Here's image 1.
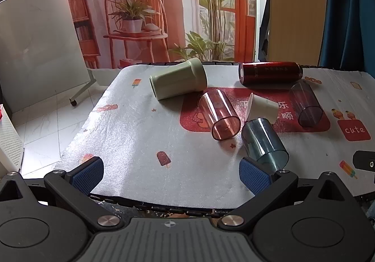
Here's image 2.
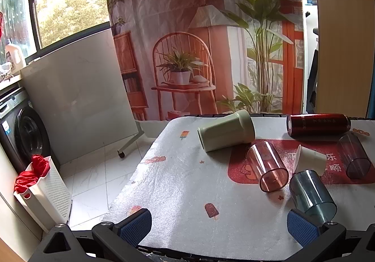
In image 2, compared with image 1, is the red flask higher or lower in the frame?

lower

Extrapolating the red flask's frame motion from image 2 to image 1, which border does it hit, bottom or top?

top

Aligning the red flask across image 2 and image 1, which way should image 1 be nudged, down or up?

down

